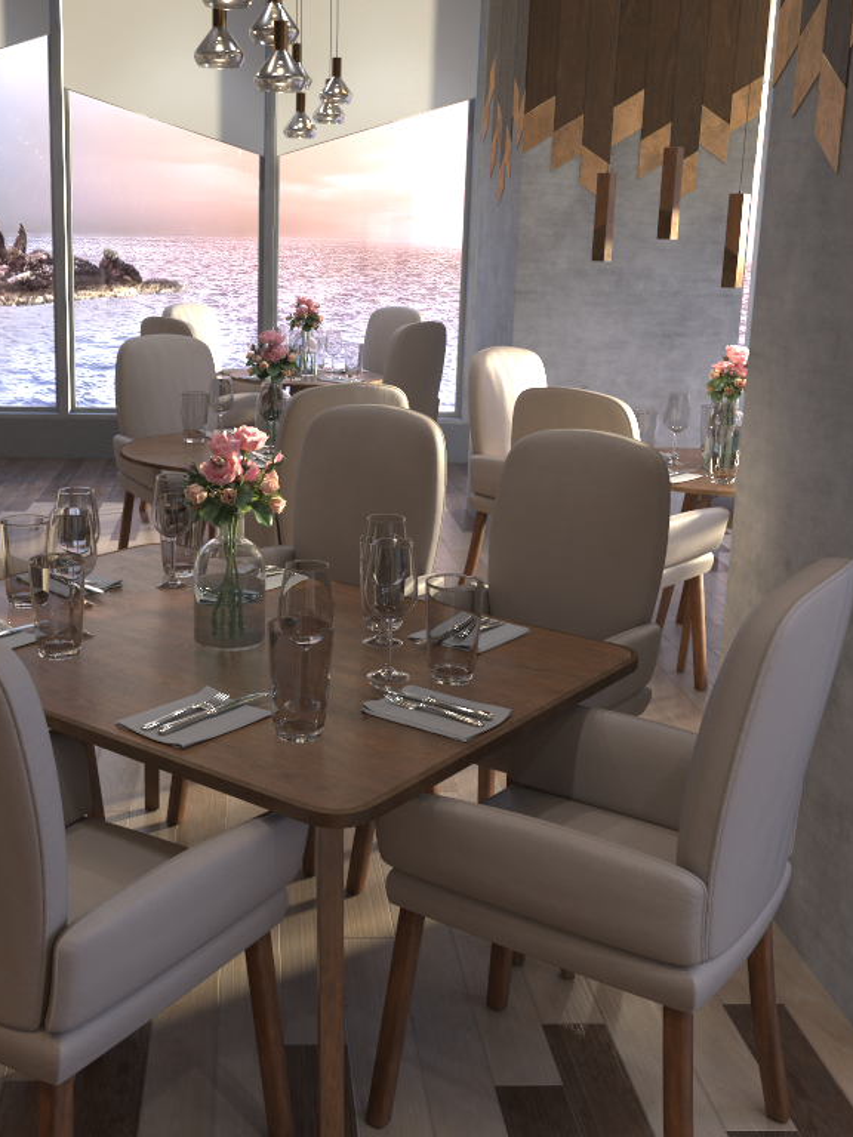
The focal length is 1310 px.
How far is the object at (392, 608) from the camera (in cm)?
228.1
